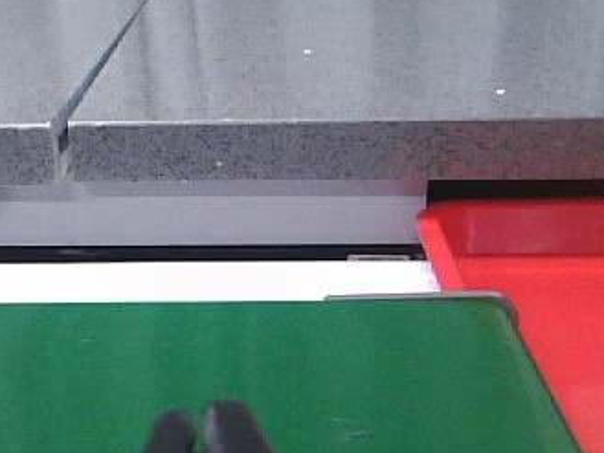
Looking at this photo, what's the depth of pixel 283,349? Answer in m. 0.354
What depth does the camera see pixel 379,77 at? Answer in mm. 611
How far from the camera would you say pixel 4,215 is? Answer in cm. 55.7
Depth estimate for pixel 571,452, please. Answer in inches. 12.0
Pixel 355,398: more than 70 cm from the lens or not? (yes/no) No.
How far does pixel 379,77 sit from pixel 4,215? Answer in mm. 261
